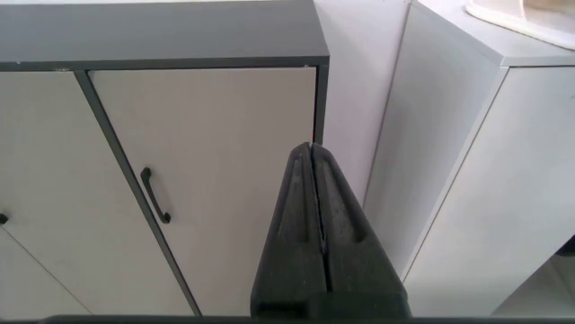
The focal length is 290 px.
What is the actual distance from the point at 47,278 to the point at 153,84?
40.4 centimetres

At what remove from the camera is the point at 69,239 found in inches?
15.37

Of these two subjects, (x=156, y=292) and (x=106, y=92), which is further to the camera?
(x=156, y=292)

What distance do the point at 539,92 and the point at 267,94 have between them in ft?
0.79

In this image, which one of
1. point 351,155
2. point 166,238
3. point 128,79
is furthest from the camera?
point 351,155

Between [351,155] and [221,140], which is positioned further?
[351,155]

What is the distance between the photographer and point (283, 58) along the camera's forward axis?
25.7 centimetres

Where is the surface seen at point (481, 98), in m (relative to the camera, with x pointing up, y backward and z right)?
(0.063, -0.267, 0.179)

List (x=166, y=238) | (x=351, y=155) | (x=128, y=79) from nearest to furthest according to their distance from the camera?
(x=128, y=79)
(x=166, y=238)
(x=351, y=155)

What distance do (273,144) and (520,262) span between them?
1.391 ft

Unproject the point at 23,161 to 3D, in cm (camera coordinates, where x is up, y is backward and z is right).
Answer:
(0.6, -30.5, -27.5)

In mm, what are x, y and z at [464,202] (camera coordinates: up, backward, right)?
(-43, -351, 215)

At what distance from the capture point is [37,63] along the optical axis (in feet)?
0.83

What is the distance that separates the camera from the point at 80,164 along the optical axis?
0.31 metres

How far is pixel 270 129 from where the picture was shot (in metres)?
0.29

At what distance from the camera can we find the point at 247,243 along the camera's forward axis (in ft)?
1.30

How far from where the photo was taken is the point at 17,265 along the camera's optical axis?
1.413 ft

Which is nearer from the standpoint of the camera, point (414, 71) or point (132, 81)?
point (132, 81)

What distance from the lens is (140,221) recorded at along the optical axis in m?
0.37

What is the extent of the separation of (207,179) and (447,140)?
26.8cm

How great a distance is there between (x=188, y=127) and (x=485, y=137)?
0.29 m

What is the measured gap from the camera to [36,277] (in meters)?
0.45

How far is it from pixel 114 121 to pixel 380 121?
422 millimetres
